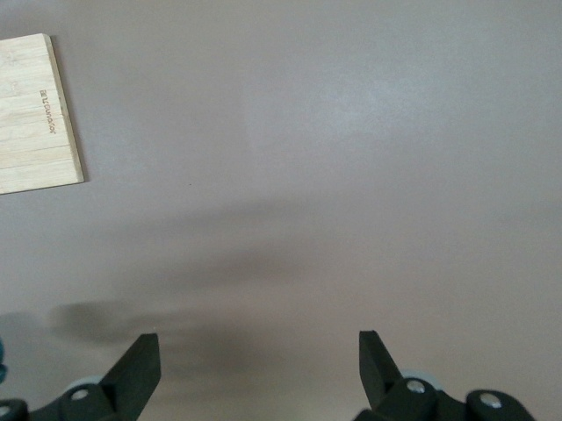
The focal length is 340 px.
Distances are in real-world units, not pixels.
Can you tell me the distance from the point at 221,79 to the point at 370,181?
286mm

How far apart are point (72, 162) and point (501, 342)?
791 millimetres

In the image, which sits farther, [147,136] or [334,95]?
[147,136]

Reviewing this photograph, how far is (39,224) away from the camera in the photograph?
1.985 feet

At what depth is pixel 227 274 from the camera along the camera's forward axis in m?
0.596

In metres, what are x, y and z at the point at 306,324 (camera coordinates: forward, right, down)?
(0.602, 0.041, 0.201)

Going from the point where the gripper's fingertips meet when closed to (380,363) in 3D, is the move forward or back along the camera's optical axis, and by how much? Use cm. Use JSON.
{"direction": "back", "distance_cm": 4.1}

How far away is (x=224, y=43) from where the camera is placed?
525 mm

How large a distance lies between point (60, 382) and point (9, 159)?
437mm

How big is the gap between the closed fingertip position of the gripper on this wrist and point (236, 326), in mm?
479

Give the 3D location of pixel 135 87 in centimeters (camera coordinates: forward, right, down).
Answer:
(54.8, -23.9, -20.3)

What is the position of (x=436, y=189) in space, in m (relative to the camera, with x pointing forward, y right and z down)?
(0.542, 0.246, -0.035)

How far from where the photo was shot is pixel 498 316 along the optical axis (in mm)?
572

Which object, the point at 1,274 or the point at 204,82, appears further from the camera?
the point at 1,274

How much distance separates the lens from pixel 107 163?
57.5cm

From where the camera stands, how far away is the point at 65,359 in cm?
65.3

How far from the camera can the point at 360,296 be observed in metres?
0.584

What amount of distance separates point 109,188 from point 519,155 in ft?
2.200

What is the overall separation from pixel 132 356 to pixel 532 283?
2.089ft

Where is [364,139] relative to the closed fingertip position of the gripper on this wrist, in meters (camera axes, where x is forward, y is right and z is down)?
(0.372, 0.140, -0.174)

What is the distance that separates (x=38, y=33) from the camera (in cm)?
54.4

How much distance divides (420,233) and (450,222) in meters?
0.052

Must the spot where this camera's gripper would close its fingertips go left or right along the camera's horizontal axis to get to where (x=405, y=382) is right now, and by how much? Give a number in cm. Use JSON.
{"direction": "right", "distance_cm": 4.8}

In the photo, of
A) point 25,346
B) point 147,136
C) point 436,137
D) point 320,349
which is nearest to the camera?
point 436,137

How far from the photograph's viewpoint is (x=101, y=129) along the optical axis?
56.5cm

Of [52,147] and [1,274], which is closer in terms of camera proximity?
[52,147]

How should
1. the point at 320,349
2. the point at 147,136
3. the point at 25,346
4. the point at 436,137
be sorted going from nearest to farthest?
the point at 436,137, the point at 147,136, the point at 320,349, the point at 25,346
